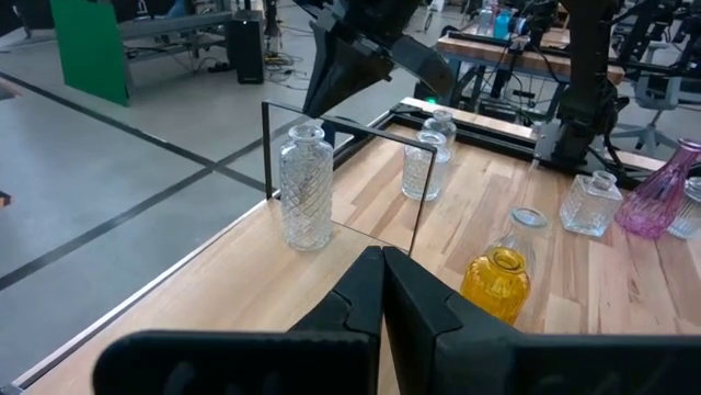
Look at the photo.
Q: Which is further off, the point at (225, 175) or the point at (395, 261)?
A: point at (225, 175)
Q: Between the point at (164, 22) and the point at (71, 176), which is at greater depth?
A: point at (164, 22)
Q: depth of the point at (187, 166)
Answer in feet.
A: 7.1
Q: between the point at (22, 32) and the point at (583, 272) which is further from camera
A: point at (22, 32)
